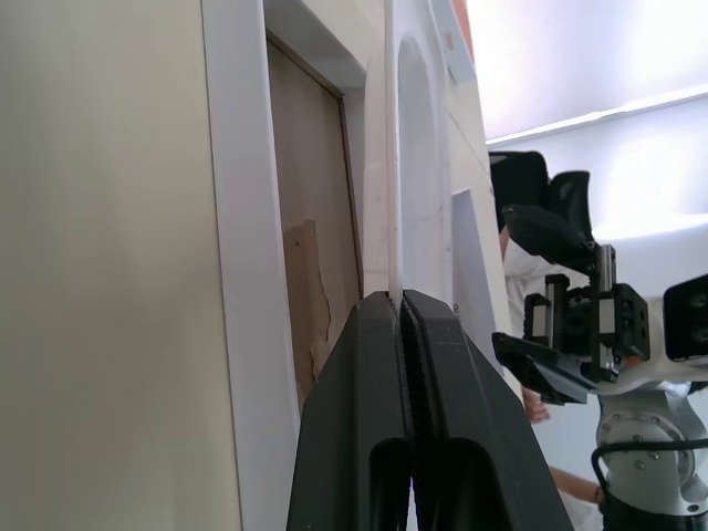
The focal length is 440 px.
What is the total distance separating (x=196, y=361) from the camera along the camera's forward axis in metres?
0.12

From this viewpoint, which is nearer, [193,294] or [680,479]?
[193,294]

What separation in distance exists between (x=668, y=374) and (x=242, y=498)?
21.3 centimetres

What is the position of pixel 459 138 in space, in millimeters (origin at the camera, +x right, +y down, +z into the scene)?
(124, -153, 517)

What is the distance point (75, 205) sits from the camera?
9.3 cm

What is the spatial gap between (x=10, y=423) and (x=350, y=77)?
194 millimetres

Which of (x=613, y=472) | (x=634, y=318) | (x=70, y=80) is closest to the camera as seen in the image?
(x=70, y=80)

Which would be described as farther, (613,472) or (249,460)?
(613,472)

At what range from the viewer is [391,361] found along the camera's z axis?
6.9 cm

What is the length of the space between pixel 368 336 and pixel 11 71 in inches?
3.45

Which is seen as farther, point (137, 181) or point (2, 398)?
point (137, 181)

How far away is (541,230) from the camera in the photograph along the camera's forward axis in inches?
9.11

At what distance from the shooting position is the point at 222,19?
134mm

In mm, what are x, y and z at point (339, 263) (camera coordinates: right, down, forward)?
(-7, -2, 197)

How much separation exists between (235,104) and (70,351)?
8.2 cm

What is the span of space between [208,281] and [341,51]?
5.33 inches

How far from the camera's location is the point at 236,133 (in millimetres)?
130

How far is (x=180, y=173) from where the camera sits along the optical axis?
4.72 inches

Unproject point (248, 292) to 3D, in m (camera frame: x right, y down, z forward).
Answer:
(-0.031, 0.007, 0.126)

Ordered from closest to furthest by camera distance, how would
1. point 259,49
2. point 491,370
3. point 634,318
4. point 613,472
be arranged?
1. point 491,370
2. point 259,49
3. point 634,318
4. point 613,472

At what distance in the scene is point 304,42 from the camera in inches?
7.24

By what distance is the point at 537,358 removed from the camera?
200 mm

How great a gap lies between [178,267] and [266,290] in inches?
0.96
